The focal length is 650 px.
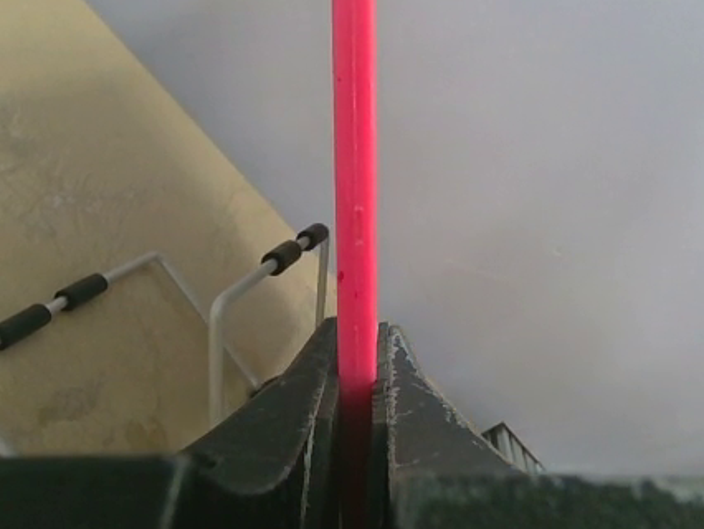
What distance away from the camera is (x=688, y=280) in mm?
616

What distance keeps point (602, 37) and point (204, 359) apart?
1.291ft

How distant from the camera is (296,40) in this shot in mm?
517

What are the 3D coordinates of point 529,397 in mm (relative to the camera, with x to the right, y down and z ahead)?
(197, 147, 708)

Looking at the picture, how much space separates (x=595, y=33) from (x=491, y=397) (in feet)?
1.303

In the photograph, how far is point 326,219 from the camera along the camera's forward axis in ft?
1.973

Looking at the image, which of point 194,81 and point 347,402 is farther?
point 194,81

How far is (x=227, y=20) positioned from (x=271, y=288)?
21.8 cm

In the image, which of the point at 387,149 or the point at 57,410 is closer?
the point at 57,410

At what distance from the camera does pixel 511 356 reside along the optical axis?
0.678 m

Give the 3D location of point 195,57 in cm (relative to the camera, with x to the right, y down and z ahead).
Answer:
(-12.6, -16.9, 52.5)

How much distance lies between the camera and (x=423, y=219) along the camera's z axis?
59.7 cm

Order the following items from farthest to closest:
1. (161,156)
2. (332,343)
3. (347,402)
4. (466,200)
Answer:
(466,200)
(161,156)
(332,343)
(347,402)

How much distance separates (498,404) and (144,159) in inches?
18.56

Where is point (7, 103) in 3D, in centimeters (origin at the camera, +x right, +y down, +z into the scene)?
(-18.1, -8.5, 34.6)

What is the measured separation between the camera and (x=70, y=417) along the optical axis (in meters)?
0.278

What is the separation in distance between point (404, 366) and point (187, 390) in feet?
0.839

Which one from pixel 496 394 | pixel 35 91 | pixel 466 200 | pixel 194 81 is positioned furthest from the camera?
pixel 496 394

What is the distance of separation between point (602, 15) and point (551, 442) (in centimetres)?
47.8

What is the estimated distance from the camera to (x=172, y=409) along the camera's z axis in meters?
0.329

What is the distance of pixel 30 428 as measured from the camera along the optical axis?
26.1 cm

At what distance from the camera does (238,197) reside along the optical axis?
50.7cm
